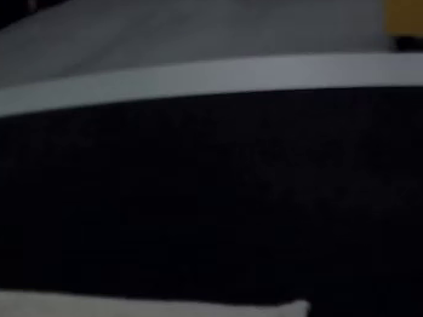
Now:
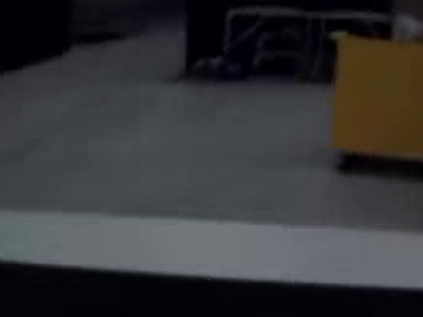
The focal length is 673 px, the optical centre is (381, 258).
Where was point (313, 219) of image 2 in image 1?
hidden
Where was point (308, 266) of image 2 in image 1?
[371, 76]
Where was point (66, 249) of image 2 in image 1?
[122, 89]
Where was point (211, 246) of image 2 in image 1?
[271, 69]
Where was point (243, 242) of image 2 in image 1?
[303, 64]
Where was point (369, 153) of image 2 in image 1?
[421, 34]
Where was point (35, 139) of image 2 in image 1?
[82, 56]
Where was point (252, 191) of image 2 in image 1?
hidden
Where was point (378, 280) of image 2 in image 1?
out of view
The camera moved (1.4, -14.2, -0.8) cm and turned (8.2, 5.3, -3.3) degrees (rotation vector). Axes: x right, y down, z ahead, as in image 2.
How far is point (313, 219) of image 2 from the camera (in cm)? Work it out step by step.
In image 1: hidden, so can't triangulate
Depth by eye ≈ 301.7 cm
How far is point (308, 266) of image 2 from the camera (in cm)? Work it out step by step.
In image 1: (371, 76)
Lens distortion: too large to triangulate
Depth by eye ≈ 96.5 cm
